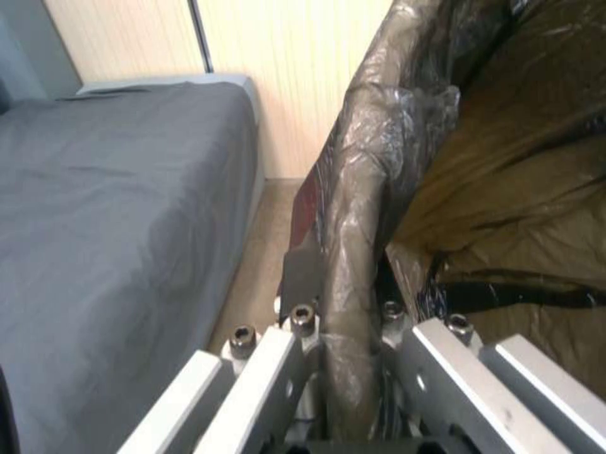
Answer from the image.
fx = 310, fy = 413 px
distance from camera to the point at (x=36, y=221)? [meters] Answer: Around 0.507 m.
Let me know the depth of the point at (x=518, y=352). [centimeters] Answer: Around 8.3 cm.
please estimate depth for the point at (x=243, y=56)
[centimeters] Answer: Around 82.0 cm.
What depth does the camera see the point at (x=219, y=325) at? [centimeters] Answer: Around 71.9 cm.
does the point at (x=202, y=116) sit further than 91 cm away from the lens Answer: No.
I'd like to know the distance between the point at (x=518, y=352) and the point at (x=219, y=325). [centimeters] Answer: Around 69.7 cm.
